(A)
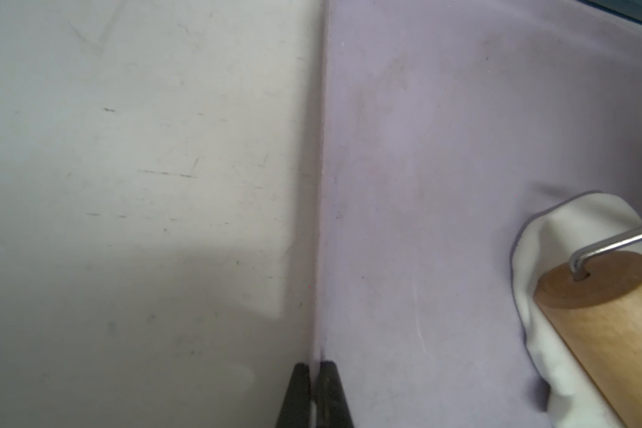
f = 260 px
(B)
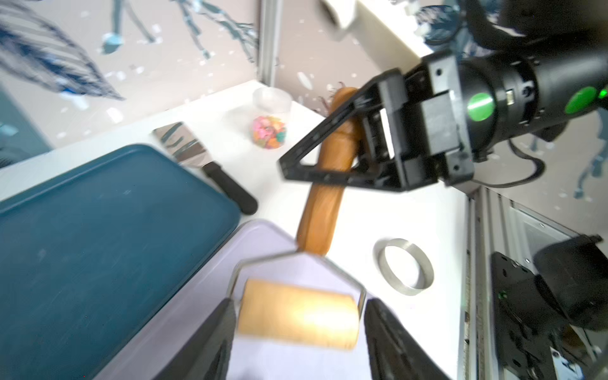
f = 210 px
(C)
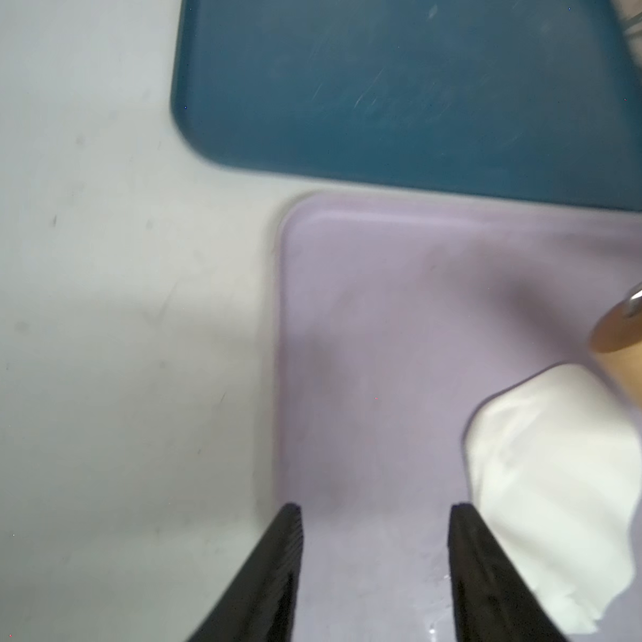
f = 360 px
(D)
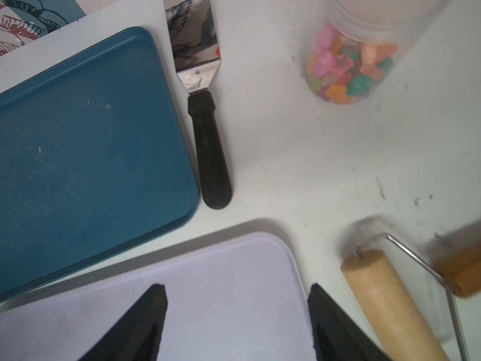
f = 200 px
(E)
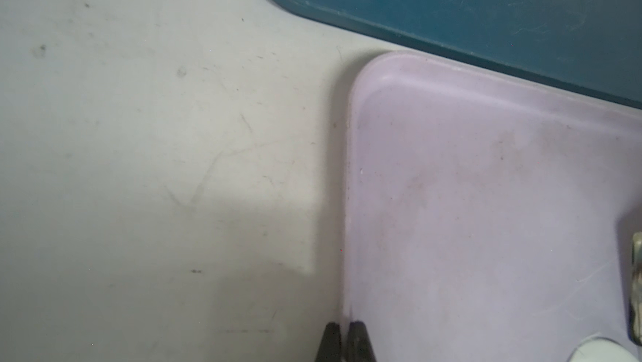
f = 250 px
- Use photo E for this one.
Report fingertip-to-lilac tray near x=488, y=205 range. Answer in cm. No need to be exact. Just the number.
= 9
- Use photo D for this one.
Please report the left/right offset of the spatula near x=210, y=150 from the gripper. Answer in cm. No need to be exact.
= 3 to the left
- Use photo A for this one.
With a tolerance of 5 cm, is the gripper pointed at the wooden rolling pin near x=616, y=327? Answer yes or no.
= no
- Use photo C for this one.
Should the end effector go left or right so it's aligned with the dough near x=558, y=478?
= right
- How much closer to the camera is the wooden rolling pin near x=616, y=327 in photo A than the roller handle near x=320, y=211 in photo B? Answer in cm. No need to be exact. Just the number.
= 6
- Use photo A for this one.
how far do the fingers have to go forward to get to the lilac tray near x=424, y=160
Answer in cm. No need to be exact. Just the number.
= 5
